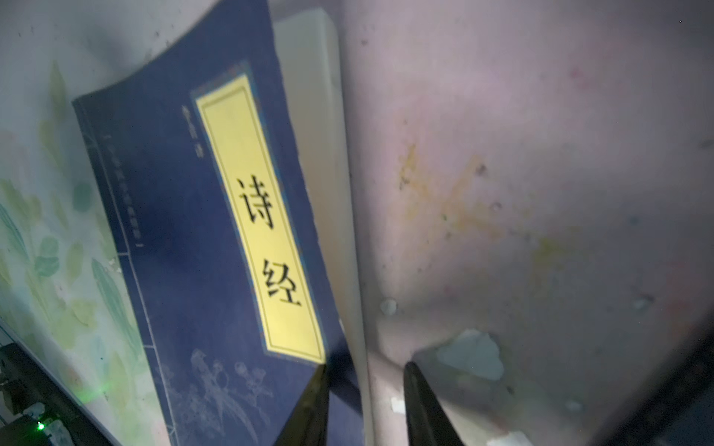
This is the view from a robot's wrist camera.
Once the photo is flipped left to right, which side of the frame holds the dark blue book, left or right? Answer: right
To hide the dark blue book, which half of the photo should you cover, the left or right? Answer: left
